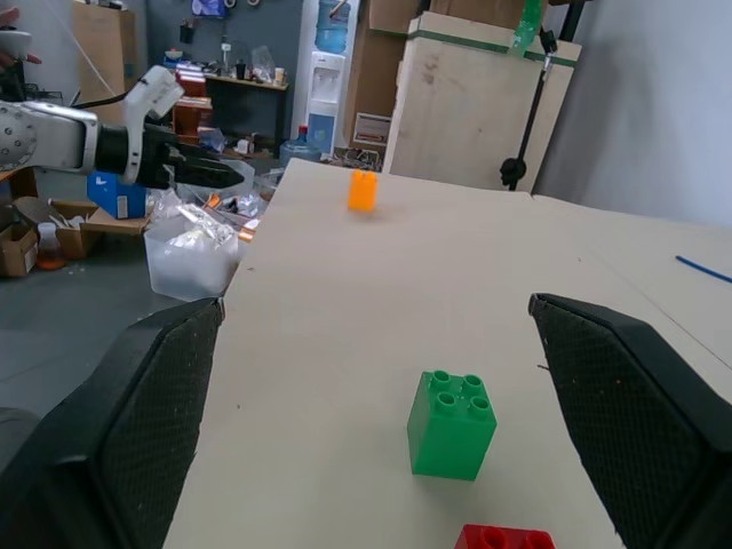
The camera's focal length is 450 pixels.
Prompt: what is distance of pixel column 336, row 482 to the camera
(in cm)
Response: 20.6 cm

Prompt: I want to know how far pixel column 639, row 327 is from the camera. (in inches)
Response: 3.0 in

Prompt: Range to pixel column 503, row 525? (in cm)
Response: 19.9 cm

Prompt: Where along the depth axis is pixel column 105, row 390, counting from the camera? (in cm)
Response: 6.2 cm

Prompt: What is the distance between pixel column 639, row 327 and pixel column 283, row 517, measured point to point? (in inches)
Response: 6.5 in

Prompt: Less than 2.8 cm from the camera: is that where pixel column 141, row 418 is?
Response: no

